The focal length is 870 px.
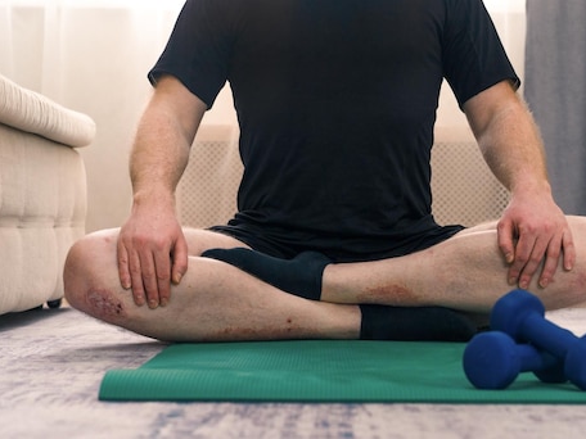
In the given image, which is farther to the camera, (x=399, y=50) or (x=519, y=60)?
(x=519, y=60)

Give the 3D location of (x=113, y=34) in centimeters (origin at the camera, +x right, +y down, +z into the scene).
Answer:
(-57, -59, 278)

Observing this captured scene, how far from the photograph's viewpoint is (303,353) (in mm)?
1155

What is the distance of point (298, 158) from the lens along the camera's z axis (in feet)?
4.73

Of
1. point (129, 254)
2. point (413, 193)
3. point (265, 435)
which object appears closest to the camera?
point (265, 435)

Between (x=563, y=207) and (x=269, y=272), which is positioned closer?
(x=269, y=272)

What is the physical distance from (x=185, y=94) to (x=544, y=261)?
0.63 meters

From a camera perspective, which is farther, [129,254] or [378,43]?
[378,43]

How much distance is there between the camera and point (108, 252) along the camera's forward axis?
1282 millimetres

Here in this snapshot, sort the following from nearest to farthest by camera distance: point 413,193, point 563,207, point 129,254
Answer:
point 129,254 → point 413,193 → point 563,207

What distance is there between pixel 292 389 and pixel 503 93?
2.60ft

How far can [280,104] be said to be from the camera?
1.47m

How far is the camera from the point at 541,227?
122 cm

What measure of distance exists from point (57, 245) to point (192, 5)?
0.72 metres

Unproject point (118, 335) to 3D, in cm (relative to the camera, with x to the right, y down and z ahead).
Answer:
(-30, 20, 152)

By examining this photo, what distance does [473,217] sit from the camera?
269 cm

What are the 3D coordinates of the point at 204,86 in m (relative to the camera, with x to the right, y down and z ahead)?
(-0.15, -0.22, 1.47)

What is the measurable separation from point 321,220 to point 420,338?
0.25 metres

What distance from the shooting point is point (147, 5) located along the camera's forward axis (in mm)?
2748

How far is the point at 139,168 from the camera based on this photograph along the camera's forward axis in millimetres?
1322

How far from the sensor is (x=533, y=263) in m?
1.26

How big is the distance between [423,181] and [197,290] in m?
0.46

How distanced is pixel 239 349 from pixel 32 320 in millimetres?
800
